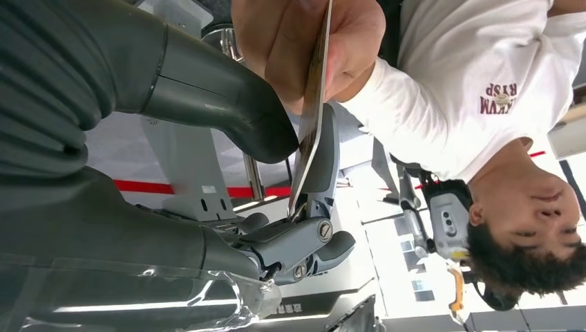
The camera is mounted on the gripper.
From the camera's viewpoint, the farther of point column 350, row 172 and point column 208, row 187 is point column 350, row 172.
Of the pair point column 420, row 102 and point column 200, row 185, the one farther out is point column 200, row 185.
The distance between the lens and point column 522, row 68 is 61.4 centimeters.
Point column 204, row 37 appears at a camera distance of 147.4 centimeters.
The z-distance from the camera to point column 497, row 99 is 60.1 centimeters.
